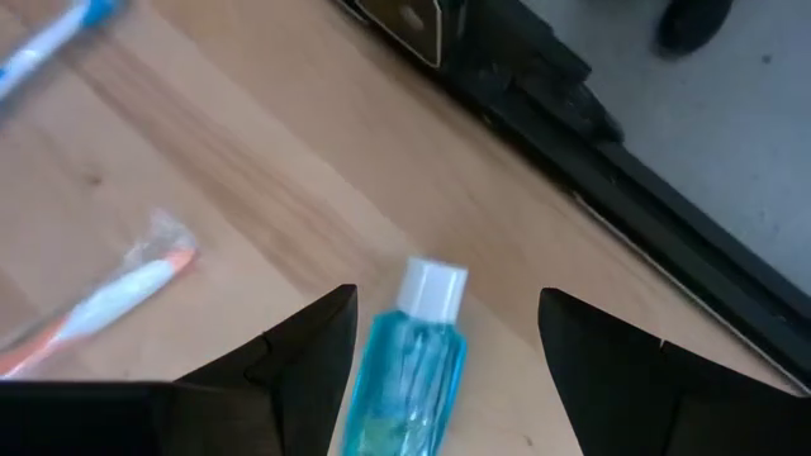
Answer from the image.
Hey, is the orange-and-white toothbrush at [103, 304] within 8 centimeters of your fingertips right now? nope
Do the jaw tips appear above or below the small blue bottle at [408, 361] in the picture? above
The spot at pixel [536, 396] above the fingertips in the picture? nope
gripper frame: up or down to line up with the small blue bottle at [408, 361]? down
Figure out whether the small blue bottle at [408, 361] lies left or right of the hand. left
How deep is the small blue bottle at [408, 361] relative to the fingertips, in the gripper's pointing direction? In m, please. roughly 0.019 meters
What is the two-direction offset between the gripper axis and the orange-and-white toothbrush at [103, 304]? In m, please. 0.140 meters left, 0.032 meters down
